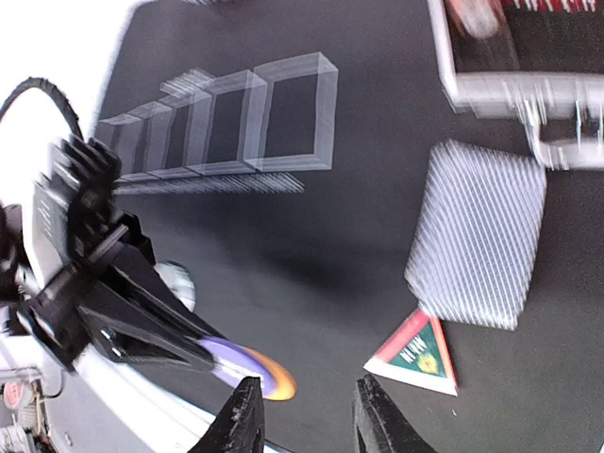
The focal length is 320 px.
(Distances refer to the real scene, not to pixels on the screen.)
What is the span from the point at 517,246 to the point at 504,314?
0.130ft

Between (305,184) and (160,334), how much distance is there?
0.511 feet

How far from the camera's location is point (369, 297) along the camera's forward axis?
220 mm

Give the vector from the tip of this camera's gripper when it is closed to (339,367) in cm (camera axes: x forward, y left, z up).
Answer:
(13.3, -2.5, -5.5)

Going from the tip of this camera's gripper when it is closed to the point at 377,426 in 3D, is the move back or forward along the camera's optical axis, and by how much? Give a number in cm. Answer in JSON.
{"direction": "back", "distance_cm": 2.9}

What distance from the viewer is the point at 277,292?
256 millimetres

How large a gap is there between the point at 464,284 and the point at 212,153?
25.1cm

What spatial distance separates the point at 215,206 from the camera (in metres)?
0.296

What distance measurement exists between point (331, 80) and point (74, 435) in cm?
83.8

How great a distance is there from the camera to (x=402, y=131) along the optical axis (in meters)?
0.217

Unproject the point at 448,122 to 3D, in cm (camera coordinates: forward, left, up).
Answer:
(20.1, -10.1, 7.1)

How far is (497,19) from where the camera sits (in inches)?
6.71

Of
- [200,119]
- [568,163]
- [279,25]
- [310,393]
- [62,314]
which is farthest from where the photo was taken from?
[200,119]

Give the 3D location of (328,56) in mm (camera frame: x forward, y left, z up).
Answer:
(250, -21, 145)

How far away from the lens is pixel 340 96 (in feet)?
0.796

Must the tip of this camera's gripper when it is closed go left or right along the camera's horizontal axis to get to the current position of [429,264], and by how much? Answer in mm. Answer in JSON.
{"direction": "right", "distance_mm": 73}

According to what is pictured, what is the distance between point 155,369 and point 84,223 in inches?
11.12

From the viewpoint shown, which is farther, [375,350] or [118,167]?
[375,350]

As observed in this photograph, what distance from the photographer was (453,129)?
0.199m

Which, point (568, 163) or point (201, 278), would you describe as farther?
point (201, 278)

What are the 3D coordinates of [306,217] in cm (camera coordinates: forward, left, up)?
(24.9, -0.2, 0.5)

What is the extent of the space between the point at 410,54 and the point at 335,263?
0.172 m

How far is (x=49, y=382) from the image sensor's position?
550mm

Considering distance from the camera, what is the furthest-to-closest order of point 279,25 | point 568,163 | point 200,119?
point 200,119 → point 279,25 → point 568,163

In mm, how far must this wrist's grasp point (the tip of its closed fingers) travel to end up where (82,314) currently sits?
119

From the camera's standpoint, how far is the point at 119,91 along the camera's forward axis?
1.388 ft

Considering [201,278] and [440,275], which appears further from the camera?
[201,278]
